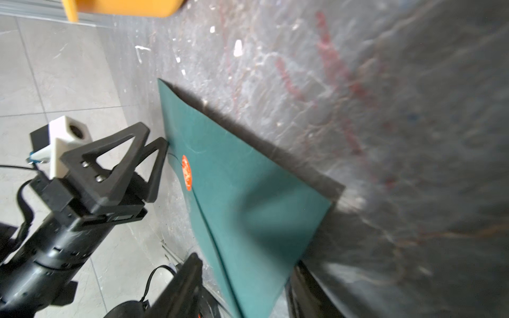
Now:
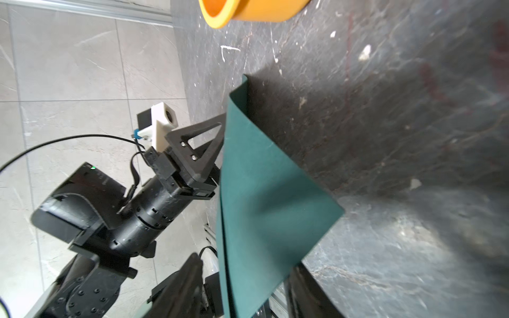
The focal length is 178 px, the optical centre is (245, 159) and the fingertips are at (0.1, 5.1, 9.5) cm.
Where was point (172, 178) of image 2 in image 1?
[69, 208]
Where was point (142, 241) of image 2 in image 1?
[46, 288]
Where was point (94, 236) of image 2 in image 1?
out of view
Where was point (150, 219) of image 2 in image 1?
[53, 261]
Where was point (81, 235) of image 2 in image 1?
out of view
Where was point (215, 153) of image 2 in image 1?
[128, 169]
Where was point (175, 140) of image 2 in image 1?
[74, 161]
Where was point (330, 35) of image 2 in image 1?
[210, 31]
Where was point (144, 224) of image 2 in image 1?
[45, 268]
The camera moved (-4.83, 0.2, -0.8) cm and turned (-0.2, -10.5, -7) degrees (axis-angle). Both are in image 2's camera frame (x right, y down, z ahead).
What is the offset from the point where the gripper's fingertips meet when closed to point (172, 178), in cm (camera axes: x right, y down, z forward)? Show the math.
Same point in image 1: (69, 208)
Lens distortion: small
With the camera's turn undone = (69, 208) rotated by (0.2, 10.5, 7) degrees = (120, 184)
Shift in x = 120 - 172 = -52 px
Pixels from centre = 120 - 245 = -125 px
Depth = (focal length · move right - pixels from centre · move ahead) / shift = (178 · (-4.83) - (-125) · (-0.8)) / (-52) = (-859.74 - 100) / (-52) = -959.74 / (-52) = 18.5 cm
Right of the camera ≈ -7.5 cm
Down from the camera ≈ 1.8 cm
From the fingertips = (right, down, depth) - fingertips = (-7.5, 1.8, 18.5) - (0.1, 5.1, 9.5) = (-7.6, -3.3, 9.0) cm
Between the fingers? no
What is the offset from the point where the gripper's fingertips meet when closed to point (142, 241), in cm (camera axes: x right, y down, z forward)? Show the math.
Same point in image 1: (46, 288)
Lens distortion: small
With the camera's turn undone = (46, 288) rotated by (0.2, 10.5, 7) degrees = (97, 247)
Shift in x = 97 - 142 = -45 px
Pixels from centre = 97 - 245 = -148 px
Depth = (focal length · move right - pixels from centre · move ahead) / shift = (178 · (-4.83) - (-148) · (-0.8)) / (-45) = (-859.74 - 118.4) / (-45) = -978.14 / (-45) = 21.7 cm
Right of the camera ≈ -12.5 cm
Down from the camera ≈ 9.3 cm
From the fingertips = (right, down, depth) - fingertips = (-12.5, 9.3, 21.7) - (0.1, 5.1, 9.5) = (-12.6, 4.2, 12.2) cm
Between the fingers? no
